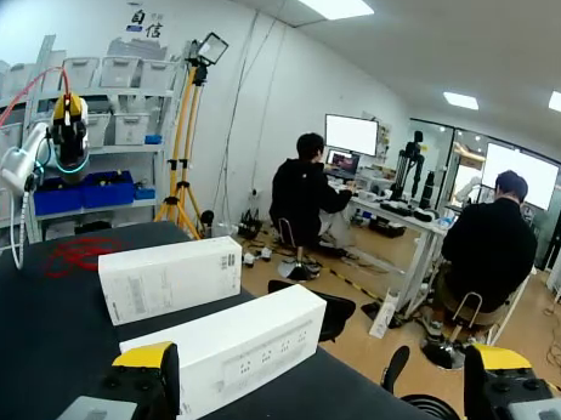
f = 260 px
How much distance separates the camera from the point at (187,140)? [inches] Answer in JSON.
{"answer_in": 83.8}
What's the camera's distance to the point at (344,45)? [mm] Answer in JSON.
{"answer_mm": 2993}
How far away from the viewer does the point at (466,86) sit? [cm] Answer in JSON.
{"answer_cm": 278.6}
